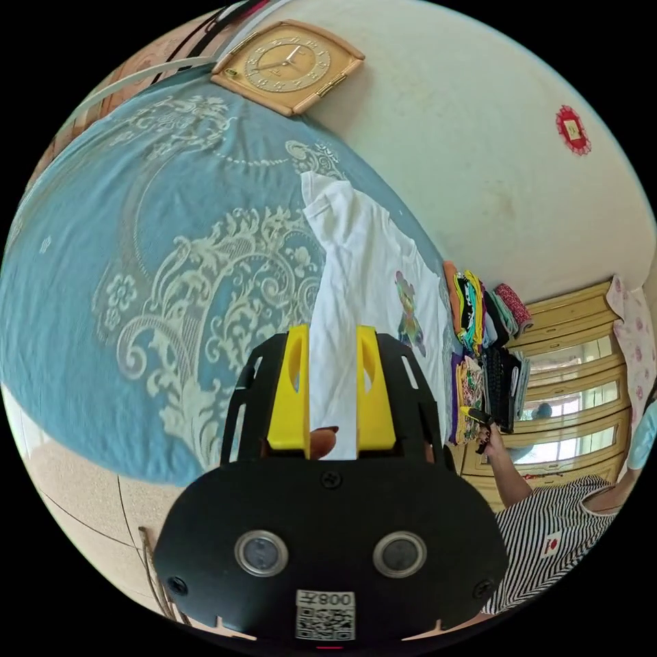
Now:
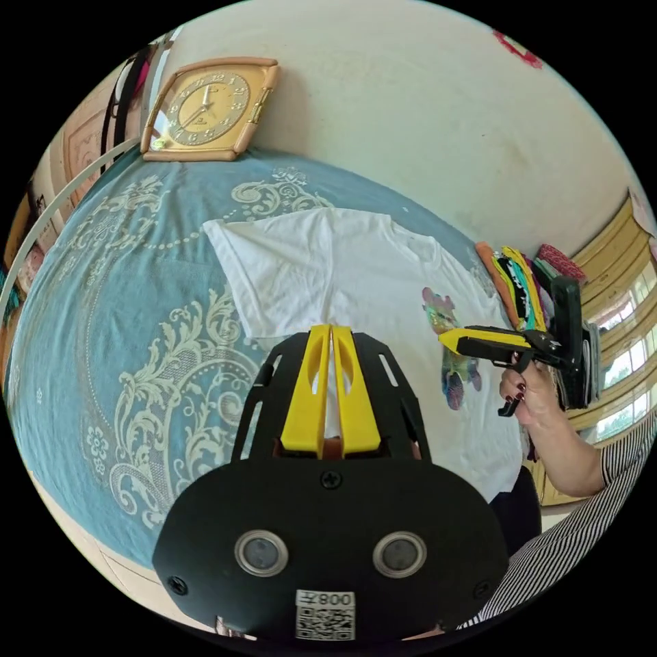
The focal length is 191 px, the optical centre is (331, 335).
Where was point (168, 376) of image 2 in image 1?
[225, 252]
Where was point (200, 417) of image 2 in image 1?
[246, 289]
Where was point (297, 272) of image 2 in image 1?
[323, 222]
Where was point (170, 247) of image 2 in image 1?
[237, 163]
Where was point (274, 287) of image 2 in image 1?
[309, 226]
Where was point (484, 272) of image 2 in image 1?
[443, 283]
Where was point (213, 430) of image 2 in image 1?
[254, 301]
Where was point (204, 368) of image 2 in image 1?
[256, 256]
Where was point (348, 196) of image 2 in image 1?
[364, 185]
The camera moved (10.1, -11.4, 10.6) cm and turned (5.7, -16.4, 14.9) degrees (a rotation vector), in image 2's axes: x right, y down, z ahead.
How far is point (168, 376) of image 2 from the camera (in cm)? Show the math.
In image 1: (225, 252)
Lens distortion: too large to triangulate
Depth by eye: about 18.7 cm
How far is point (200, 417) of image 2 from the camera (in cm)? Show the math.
In image 1: (246, 289)
Lens distortion: too large to triangulate
Depth by eye: about 18.5 cm
